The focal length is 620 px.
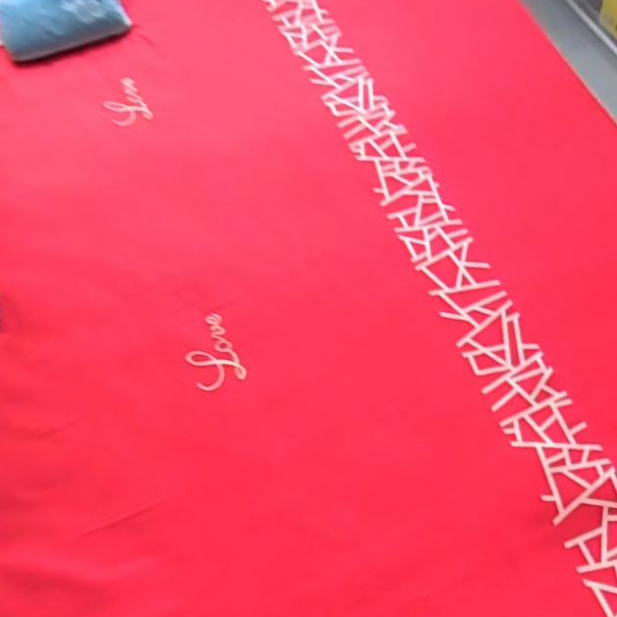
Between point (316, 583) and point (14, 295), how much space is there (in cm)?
67.8

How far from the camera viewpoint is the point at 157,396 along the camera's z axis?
0.975m

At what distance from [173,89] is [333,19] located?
1.301 ft

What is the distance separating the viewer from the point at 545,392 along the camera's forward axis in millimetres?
900

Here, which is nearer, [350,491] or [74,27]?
[350,491]

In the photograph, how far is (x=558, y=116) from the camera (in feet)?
4.151

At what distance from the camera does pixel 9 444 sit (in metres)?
0.960

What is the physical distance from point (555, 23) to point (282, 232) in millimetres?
1688

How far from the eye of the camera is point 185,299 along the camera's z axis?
3.495 feet

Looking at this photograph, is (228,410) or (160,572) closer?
(160,572)

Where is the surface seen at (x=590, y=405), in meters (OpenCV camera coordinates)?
(0.428, 0.148, 0.879)

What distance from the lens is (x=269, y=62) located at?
1.356m

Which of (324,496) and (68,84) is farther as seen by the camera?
(68,84)

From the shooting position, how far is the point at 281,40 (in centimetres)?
139.2

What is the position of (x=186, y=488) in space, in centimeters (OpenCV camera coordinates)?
(-16.2, 25.0, 88.7)

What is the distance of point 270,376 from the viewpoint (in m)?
0.981

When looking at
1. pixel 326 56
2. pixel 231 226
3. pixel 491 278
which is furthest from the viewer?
pixel 326 56

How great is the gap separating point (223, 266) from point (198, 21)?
0.660m

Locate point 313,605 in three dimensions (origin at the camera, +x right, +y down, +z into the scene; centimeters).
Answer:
(1.0, 38.2, 78.9)

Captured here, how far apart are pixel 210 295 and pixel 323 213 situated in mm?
250

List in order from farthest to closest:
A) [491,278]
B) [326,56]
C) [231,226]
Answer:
1. [326,56]
2. [231,226]
3. [491,278]

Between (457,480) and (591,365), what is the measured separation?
294 mm

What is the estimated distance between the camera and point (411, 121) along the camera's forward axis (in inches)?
53.14
